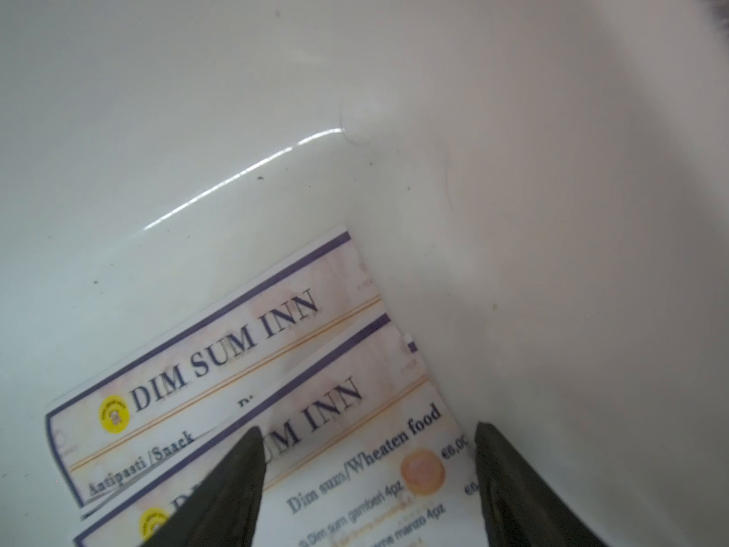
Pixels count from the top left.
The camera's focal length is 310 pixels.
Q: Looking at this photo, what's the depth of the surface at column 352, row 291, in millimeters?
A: 103 mm.
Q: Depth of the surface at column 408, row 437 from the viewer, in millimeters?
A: 101 mm.
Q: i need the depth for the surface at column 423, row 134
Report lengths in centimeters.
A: 9.6 cm.
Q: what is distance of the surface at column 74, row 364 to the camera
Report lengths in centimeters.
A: 11.5 cm.
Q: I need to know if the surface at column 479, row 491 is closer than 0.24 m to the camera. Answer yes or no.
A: Yes.
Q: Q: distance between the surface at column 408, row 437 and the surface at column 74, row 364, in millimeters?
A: 122 mm.
